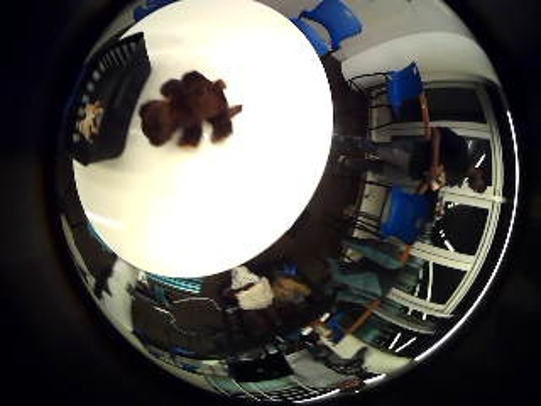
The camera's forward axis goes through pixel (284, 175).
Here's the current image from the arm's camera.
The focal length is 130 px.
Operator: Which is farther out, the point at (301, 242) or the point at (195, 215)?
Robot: point at (301, 242)
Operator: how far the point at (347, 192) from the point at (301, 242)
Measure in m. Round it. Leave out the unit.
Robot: 1.0
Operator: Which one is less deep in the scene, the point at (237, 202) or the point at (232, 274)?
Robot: point at (237, 202)
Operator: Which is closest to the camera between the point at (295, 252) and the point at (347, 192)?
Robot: point at (295, 252)
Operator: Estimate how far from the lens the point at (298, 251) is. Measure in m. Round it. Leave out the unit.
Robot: 1.4
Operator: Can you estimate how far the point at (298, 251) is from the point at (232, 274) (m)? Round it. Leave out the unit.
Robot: 0.8
